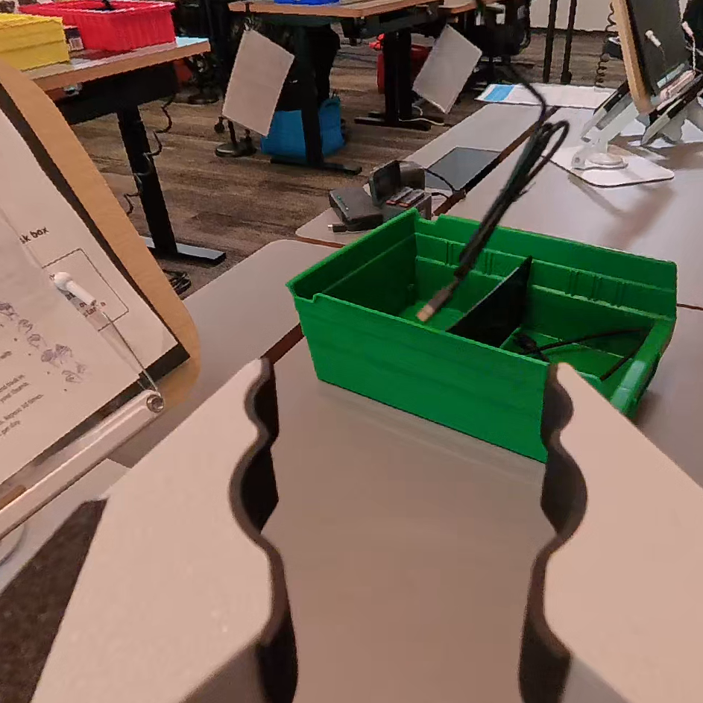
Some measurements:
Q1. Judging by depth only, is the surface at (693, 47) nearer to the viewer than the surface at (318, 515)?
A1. no

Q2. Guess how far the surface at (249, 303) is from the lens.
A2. 28.9 inches

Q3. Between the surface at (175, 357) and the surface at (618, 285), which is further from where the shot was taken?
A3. the surface at (618, 285)

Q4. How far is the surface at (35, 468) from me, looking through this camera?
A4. 13.9 inches

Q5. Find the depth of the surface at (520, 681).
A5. 3.0 inches

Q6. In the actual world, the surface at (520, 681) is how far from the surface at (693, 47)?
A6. 51.4 inches

